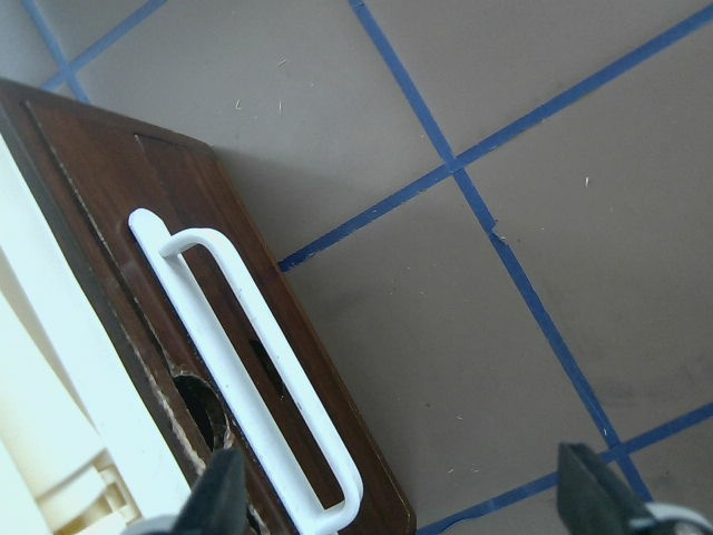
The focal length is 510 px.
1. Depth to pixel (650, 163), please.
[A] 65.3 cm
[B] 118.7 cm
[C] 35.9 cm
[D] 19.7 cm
[C]
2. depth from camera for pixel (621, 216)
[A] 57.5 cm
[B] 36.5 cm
[B]
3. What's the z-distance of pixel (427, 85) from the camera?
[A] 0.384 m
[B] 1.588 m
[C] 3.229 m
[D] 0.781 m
[A]
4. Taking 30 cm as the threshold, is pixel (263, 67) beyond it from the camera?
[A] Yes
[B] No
[A]
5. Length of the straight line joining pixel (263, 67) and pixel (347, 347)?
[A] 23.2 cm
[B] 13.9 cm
[A]
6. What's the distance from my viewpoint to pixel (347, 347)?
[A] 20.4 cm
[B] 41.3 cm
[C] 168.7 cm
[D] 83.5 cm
[B]
